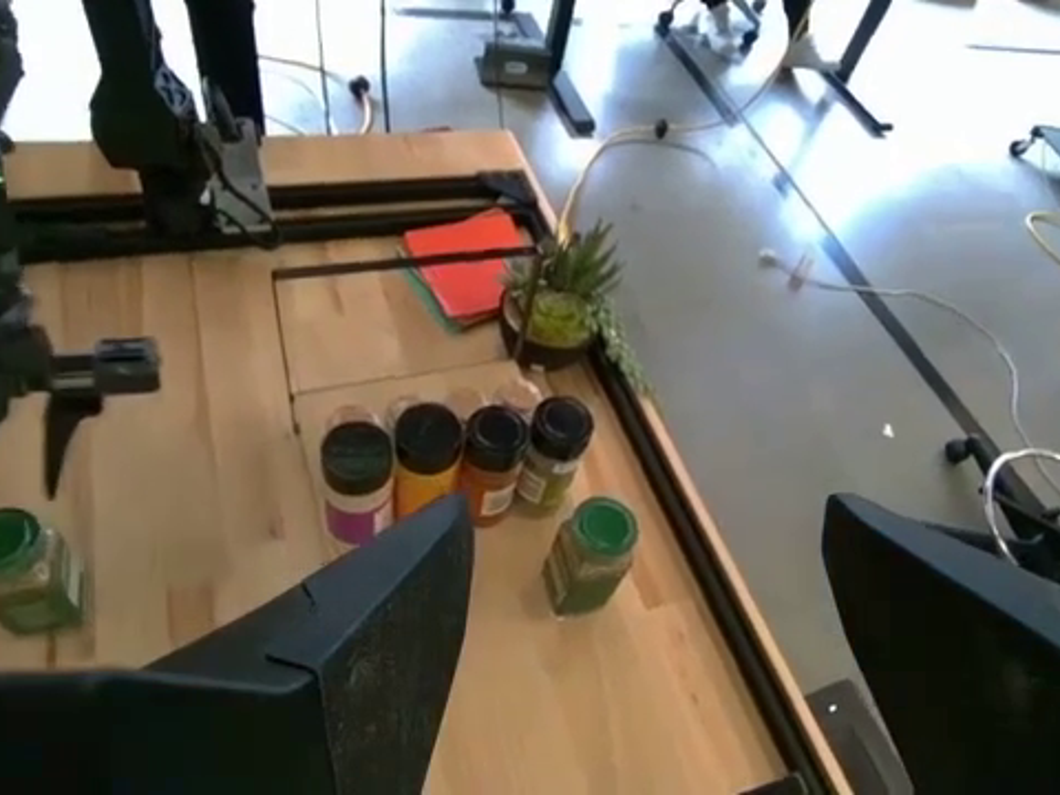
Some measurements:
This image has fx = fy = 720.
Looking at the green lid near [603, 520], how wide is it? about 40 millimeters
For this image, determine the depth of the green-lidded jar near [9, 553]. about 411 millimeters
